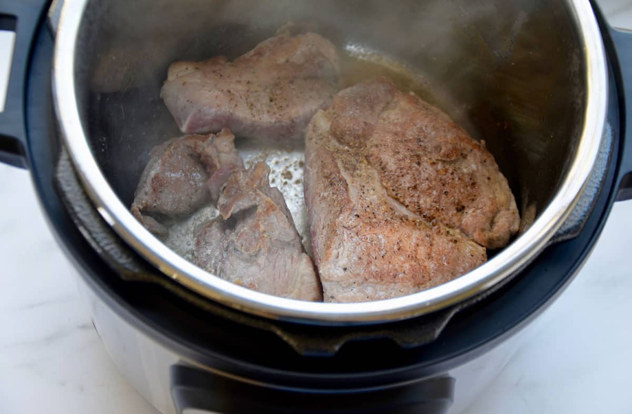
**is the browned pork shoulder located at [399, 195] thinner than 18 centimetres across
Return a boolean.**
true

